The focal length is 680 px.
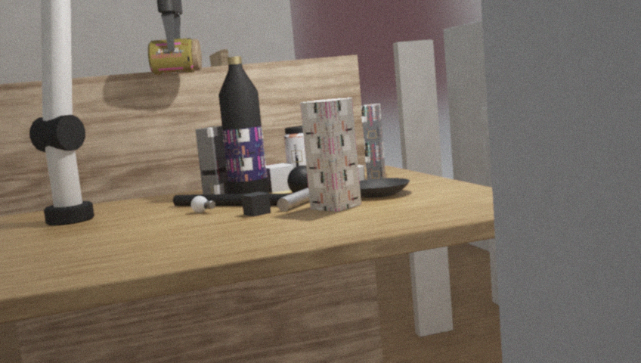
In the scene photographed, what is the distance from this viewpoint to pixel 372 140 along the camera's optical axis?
150.0 cm

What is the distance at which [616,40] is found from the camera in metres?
0.292

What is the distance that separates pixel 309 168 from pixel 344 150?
2.94 inches

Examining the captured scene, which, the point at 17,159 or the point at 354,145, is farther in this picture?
the point at 17,159

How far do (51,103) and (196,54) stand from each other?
42.5 cm

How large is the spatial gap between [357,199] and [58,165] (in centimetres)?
61.2

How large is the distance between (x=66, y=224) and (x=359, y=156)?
36.48 inches

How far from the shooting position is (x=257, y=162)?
1.488 meters

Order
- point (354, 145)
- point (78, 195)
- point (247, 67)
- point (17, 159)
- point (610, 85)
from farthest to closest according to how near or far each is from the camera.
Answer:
point (247, 67), point (17, 159), point (78, 195), point (354, 145), point (610, 85)

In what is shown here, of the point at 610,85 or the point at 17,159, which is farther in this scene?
the point at 17,159

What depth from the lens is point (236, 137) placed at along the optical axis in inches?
57.86

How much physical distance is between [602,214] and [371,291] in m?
1.802

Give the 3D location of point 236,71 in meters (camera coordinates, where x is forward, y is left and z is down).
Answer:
(1.474, 0.184, -0.240)

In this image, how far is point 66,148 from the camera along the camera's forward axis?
1.361 meters

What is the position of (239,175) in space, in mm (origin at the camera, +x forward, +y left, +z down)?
(1482, 178, -14)

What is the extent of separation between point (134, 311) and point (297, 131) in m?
0.728

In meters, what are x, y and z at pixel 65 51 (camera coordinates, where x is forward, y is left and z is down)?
(1.378, 0.520, -0.266)

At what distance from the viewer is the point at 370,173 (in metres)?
1.511

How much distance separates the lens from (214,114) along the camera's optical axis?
1890 mm

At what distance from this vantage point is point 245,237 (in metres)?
1.088

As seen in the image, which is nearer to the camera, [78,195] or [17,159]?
[78,195]

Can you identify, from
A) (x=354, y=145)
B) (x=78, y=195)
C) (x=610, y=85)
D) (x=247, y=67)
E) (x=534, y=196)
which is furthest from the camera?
(x=247, y=67)

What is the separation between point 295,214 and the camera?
4.108 feet
